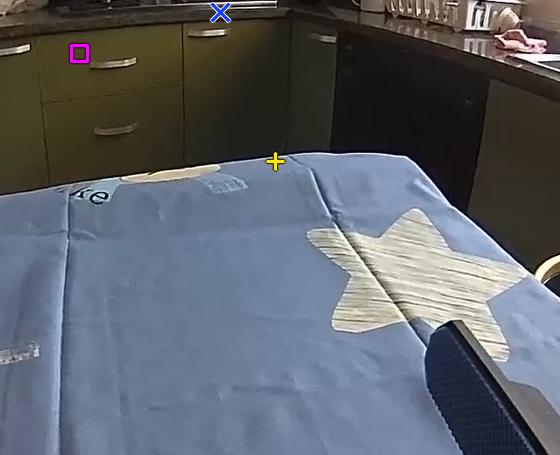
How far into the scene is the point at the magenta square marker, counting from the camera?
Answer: 1.48 meters
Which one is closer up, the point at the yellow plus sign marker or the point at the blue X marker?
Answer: the point at the yellow plus sign marker
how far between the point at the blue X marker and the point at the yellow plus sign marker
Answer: 1.19 meters
